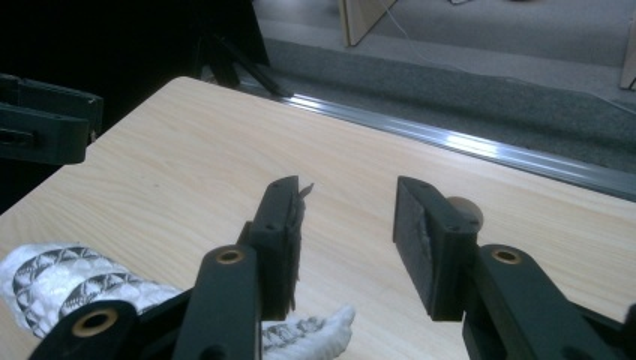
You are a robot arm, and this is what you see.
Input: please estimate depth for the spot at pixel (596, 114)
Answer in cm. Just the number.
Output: 113.2
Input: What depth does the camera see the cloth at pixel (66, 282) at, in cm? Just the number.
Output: 13.2
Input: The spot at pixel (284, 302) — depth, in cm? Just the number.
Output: 7.7
